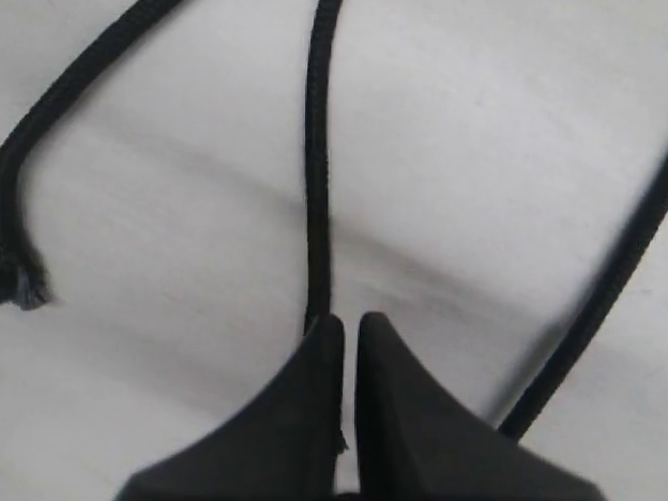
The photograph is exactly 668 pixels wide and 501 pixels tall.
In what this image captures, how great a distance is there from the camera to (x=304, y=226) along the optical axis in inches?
6.53

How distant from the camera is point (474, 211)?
16.3 cm

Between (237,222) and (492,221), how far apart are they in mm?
80

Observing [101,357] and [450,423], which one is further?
[101,357]

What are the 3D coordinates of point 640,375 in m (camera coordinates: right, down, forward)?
(0.099, 0.040, 0.174)

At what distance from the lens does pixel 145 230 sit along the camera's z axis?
168 millimetres

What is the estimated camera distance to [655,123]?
0.507ft

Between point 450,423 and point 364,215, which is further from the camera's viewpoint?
point 364,215

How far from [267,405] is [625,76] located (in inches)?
5.50

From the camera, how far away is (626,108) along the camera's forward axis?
0.154m

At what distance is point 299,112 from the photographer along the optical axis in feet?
0.516

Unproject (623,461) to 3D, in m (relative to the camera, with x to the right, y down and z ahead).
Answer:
(0.097, 0.071, 0.182)

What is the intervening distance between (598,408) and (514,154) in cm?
8.9

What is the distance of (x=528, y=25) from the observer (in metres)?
0.149

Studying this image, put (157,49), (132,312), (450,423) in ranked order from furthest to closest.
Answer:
(132,312), (157,49), (450,423)

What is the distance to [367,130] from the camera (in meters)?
0.158

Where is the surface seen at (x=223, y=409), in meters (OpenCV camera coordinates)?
(-0.038, 0.054, 0.184)

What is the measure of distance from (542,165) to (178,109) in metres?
0.111

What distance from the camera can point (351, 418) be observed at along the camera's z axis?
183 mm

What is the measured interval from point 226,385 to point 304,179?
7.6 cm

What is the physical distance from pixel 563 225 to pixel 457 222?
3.2 cm

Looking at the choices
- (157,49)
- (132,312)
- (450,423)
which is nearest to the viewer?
(450,423)
